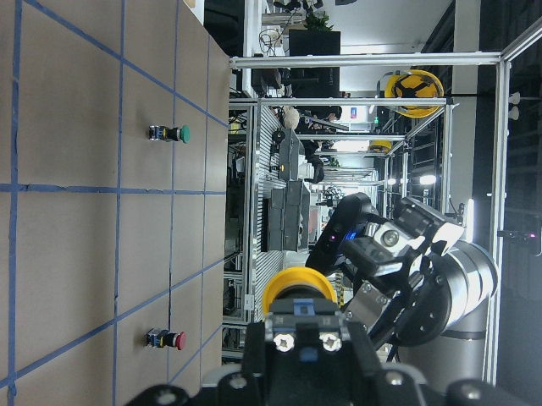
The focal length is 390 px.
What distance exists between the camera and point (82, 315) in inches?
24.84

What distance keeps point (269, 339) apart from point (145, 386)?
85.7 centimetres

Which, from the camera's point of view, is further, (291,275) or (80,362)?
(80,362)

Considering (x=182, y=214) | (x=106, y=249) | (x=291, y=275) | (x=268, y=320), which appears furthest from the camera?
(x=182, y=214)

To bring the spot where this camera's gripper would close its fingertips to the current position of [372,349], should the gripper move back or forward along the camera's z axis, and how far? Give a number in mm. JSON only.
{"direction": "back", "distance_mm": 42}

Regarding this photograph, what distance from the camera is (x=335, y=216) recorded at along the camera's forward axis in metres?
0.35

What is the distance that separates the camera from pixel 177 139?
32.95 inches

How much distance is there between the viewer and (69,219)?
0.59 meters

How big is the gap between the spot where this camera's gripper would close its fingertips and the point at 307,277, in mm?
40

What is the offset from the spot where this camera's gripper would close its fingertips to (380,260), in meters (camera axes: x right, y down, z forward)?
(0.046, -0.027, 0.056)

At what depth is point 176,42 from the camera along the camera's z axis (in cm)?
94.6

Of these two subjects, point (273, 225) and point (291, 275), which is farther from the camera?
point (273, 225)

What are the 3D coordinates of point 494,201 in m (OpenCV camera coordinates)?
(0.707, -0.009, 1.253)

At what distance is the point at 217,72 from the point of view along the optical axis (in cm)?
127.1

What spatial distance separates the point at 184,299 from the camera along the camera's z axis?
1.06 meters

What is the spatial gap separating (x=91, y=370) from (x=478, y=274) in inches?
24.29

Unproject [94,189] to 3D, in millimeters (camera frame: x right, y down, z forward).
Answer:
(-295, -26, 649)

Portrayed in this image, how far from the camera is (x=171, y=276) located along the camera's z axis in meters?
0.97

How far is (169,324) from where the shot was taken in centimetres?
97.7

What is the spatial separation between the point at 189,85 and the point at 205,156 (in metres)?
0.23

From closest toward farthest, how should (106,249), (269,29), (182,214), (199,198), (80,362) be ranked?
(80,362), (106,249), (182,214), (199,198), (269,29)

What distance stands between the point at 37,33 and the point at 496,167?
1.27m

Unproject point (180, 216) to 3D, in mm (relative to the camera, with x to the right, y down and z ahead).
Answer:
(-240, 32, 1019)

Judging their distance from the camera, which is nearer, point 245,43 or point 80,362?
point 80,362

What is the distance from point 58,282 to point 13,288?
82 millimetres

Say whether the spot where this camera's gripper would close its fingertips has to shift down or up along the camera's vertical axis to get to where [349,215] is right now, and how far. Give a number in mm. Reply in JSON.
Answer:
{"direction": "up", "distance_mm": 48}

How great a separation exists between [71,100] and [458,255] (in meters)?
0.56
